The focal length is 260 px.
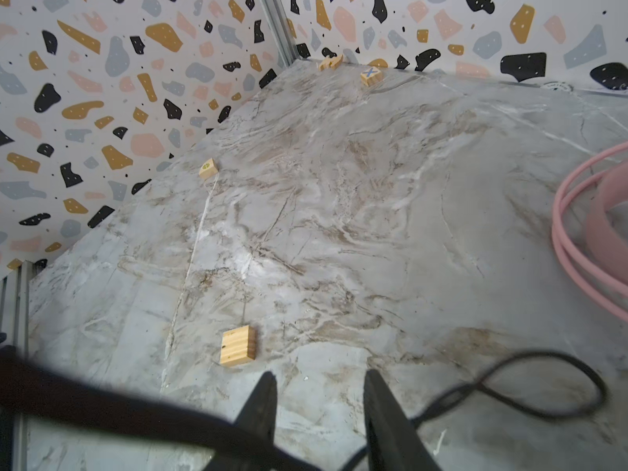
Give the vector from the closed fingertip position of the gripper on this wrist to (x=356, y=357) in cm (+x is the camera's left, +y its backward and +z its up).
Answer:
(-3.7, -13.8, -5.1)

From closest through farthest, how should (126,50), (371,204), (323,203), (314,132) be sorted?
(371,204)
(323,203)
(314,132)
(126,50)

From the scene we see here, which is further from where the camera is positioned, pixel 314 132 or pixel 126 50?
pixel 126 50

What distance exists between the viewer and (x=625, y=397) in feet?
0.542

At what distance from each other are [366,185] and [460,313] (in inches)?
7.13

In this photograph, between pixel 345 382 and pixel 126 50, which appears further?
pixel 126 50

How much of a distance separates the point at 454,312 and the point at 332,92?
438 millimetres

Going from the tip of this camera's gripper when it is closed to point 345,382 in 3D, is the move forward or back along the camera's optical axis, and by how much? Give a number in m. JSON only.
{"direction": "forward", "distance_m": 0.130}

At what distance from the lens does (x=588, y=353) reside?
18.2 centimetres

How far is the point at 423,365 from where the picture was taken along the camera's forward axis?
21.2 cm

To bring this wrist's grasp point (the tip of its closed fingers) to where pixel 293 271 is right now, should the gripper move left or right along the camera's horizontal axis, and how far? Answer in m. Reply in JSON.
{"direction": "left", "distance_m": 0.024}

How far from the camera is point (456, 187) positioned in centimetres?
29.4

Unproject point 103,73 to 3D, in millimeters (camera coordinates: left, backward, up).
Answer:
(395, -503, 286)

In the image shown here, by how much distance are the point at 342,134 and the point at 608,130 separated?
1.016 feet

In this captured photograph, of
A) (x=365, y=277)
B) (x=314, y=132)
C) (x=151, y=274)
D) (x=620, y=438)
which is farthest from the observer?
(x=314, y=132)

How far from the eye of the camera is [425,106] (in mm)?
391

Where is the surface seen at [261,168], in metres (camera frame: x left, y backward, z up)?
(0.087, -0.445, 0.106)

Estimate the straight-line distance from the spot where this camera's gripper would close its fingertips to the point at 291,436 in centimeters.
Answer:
16.2

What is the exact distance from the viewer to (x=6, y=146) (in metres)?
0.465

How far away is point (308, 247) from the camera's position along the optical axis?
1.048 feet

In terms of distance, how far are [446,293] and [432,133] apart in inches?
8.62

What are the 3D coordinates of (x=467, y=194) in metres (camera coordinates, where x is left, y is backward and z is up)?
(-0.169, -0.285, 0.043)

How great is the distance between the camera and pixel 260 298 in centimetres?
30.2

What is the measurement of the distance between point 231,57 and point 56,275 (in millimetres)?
548

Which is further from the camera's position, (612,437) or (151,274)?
(151,274)

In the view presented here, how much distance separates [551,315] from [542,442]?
0.083 metres

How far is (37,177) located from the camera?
505 millimetres
